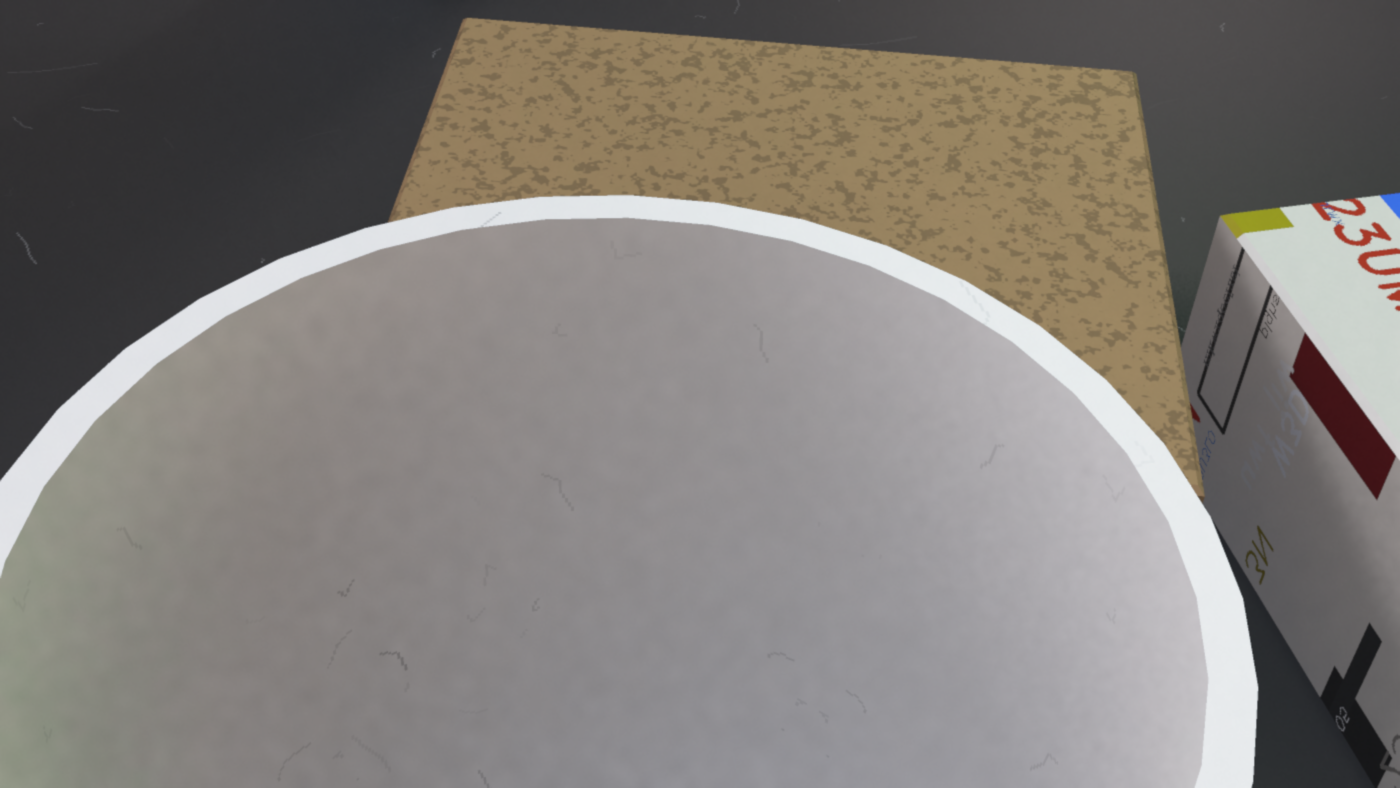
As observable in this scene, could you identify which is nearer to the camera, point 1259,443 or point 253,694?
point 253,694

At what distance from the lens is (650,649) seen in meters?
0.17

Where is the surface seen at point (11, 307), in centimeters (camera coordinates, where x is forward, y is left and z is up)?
(27.2, 10.7, 1.3)

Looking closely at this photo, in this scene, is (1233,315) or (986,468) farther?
(1233,315)

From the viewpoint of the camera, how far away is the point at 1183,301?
28.3 centimetres

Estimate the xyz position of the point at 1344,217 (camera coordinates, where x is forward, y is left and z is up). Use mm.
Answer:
(232, -85, 23)

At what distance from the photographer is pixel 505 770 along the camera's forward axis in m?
0.17

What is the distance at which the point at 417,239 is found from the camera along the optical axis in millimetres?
138

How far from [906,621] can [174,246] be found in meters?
0.17

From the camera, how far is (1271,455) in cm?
22.8

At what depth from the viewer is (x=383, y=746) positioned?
163 mm

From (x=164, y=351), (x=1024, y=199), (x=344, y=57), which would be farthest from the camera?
(x=344, y=57)

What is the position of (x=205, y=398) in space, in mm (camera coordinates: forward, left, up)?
(131, 37, 0)

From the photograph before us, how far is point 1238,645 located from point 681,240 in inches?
2.16

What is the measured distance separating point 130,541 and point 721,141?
0.12 meters

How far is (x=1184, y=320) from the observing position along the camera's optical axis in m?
0.28

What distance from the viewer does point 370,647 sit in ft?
0.51

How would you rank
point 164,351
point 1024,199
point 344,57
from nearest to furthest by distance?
point 164,351 → point 1024,199 → point 344,57

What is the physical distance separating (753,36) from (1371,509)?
169mm

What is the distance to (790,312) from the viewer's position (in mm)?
143

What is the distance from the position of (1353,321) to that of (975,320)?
4.04 inches
